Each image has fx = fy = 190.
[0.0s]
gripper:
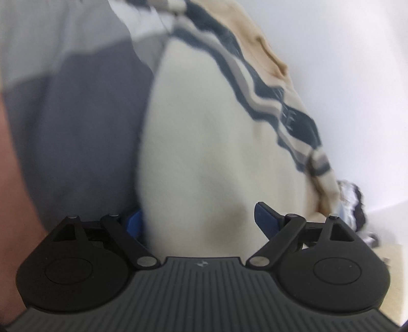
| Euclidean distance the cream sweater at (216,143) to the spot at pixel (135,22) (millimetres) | 179 |
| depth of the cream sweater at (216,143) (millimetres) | 179 |
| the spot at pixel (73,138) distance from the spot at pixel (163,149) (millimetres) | 70 |
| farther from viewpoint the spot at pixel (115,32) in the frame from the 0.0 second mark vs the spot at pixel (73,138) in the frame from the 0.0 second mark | spot at pixel (115,32) in the frame from the 0.0 second mark |
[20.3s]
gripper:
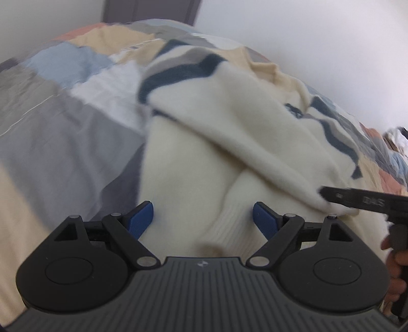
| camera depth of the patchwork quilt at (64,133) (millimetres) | 184 |
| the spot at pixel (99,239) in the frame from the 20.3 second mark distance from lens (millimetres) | 83 |
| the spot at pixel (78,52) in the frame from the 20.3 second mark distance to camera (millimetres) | 325 |
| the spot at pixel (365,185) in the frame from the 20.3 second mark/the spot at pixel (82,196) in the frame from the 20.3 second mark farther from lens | spot at pixel (365,185) in the frame from the 20.3 second mark |
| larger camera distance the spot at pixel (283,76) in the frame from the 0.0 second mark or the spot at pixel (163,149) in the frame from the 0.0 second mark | spot at pixel (283,76) in the frame from the 0.0 second mark |
